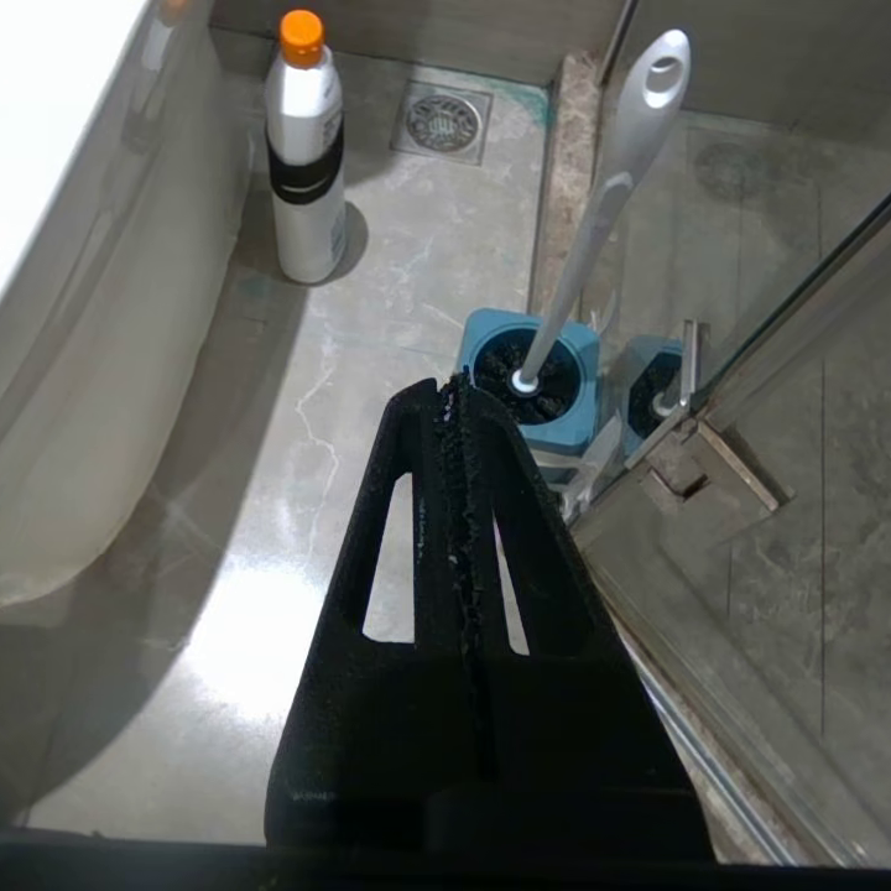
1. Drag the orange cap near (298,47) horizontally toward the nearest side edge of the frame. Which of its sides is at the front, right or left?
left
2. Turn this picture upside down. Is the floor drain then on the right or left of the orange cap near (298,47)?
left
3. To focus on the orange cap near (298,47) instead of the floor drain, should a photographer set the lens nearer or farther?
nearer
4. In a depth visualization where nearer surfaces are drawn brighter, which would appear brighter, the floor drain or the orange cap near (298,47)?
the orange cap
